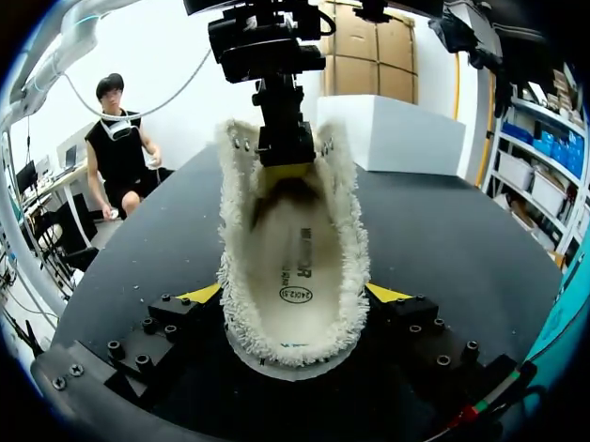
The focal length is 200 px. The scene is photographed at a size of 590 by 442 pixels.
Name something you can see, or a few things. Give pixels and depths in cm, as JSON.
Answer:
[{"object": "printed insole", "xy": [296, 277], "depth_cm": 11.6}]

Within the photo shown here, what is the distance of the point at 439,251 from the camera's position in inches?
6.16

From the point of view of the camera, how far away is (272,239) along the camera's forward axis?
0.137 meters

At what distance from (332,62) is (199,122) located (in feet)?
3.546

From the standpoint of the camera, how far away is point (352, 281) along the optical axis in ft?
0.304

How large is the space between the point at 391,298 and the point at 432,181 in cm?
34.6

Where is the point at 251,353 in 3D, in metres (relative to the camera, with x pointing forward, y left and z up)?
(0.071, 0.019, -0.058)

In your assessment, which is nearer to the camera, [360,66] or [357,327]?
[357,327]

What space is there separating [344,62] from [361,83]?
0.203 m

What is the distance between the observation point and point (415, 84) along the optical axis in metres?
1.110

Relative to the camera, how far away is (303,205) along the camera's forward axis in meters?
0.157

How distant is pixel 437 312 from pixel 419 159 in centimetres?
37.9

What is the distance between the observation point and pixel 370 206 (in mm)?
229

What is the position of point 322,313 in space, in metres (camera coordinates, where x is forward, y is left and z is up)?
(0.097, -0.015, -0.050)

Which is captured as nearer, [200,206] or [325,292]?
[325,292]

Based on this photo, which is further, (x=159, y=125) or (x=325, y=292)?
(x=159, y=125)

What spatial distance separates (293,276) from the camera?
117 mm

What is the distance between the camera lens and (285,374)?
66 mm
